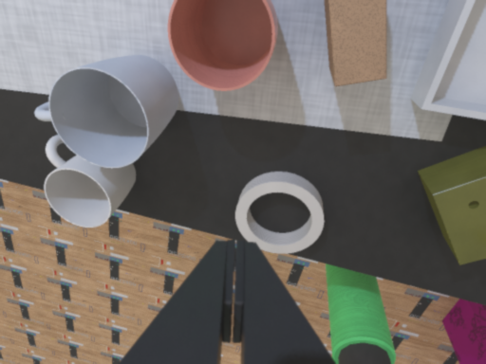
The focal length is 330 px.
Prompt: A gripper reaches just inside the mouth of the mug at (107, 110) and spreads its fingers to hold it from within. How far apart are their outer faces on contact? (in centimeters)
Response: 8.6 cm

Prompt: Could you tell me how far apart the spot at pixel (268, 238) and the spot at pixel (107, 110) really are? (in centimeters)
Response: 23.7 cm

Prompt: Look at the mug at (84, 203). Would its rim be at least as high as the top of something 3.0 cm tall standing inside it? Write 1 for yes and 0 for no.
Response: 1

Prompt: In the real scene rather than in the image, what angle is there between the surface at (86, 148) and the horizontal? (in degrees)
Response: 89°

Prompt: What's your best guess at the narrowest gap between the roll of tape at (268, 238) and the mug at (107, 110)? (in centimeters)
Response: 11.3 cm

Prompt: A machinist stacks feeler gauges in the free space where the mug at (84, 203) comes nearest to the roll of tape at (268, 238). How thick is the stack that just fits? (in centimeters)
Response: 13.1 cm

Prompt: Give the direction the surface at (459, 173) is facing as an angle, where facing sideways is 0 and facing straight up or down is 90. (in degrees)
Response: 0°

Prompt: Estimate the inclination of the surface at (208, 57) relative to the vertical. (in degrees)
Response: 5°

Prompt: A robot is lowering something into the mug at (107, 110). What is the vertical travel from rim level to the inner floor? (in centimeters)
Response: 8.9 cm

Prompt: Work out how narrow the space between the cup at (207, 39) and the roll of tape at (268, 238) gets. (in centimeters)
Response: 11.9 cm

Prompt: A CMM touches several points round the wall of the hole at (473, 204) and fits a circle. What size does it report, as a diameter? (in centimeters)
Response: 0.9 cm

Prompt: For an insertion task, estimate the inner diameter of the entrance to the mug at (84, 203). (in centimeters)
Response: 7.3 cm

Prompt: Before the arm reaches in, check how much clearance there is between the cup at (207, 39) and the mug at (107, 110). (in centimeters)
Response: 4.0 cm

